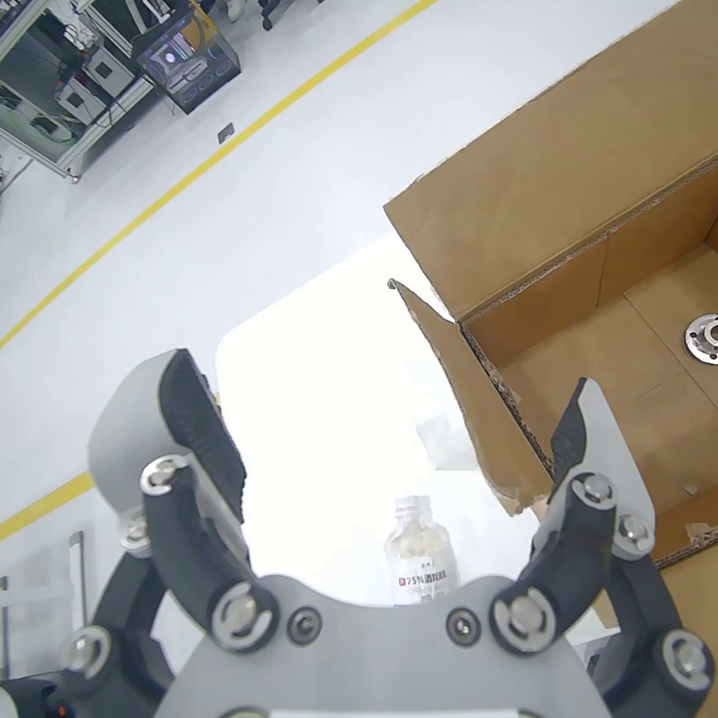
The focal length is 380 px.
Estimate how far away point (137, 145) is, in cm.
254.5
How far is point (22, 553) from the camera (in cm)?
171.6
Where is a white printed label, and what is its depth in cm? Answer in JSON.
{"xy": [419, 578], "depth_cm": 42.2}
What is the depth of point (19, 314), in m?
2.534
